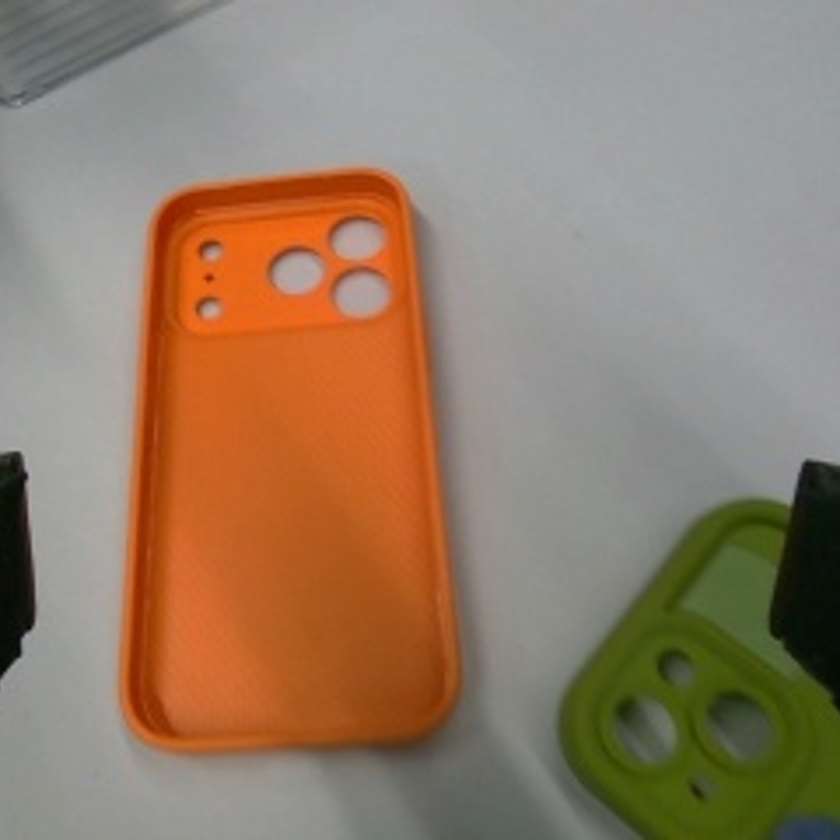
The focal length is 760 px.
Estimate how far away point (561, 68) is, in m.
0.24
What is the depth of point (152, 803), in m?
0.16
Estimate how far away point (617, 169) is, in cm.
22.1
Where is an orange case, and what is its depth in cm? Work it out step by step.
Position in the image: (292, 474)
Edge pixels: (133, 469), (434, 454)
Size in the image = sqrt((434 - 133)**2 + (469 - 454)**2) = 301 px
Actual size ~ 7.5 cm
Depth = focal length * actual size / size in the image = 760 * 7.5 / 301 = 18.9 cm
